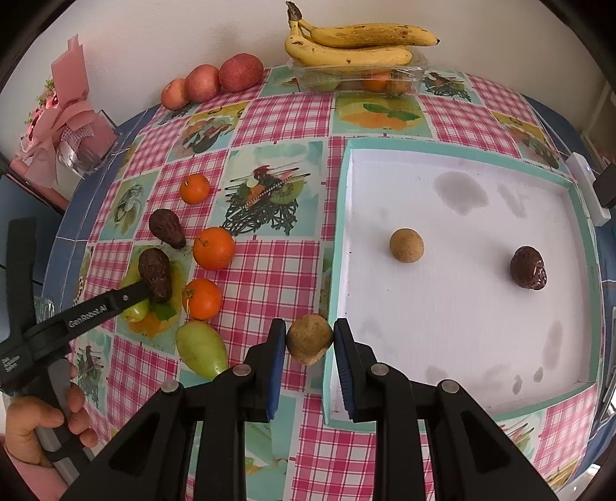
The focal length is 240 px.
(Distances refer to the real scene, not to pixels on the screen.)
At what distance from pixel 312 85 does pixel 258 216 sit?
0.209 metres

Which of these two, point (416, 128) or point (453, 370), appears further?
point (416, 128)

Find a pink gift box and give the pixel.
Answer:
(73, 131)

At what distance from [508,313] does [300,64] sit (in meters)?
0.358

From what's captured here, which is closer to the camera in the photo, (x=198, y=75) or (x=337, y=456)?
(x=337, y=456)

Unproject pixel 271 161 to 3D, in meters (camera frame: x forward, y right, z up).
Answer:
(0.243, -0.039, 0.115)

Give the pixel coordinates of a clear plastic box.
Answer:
(358, 79)

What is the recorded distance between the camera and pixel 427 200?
0.190 m

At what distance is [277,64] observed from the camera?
1.096 ft

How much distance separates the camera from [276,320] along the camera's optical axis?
0.380 ft

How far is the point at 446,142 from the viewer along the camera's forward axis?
0.203 metres

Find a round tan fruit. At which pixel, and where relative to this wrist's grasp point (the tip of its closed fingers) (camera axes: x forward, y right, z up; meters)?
(406,246), offset (0.031, 0.071, 0.050)

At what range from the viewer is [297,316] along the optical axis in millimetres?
186

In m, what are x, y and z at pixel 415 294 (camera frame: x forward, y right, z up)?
(0.169, 0.084, -0.023)

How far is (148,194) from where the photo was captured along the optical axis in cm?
27.8

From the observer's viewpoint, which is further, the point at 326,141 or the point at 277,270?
the point at 326,141

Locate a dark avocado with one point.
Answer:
(528, 269)

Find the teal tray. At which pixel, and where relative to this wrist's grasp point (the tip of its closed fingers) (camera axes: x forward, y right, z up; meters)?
[339,231], offset (0.039, 0.022, 0.060)

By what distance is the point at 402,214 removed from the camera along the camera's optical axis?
0.625 ft

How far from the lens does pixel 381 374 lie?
7.4 cm

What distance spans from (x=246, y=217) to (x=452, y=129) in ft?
0.854

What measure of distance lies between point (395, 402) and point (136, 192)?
0.406 meters
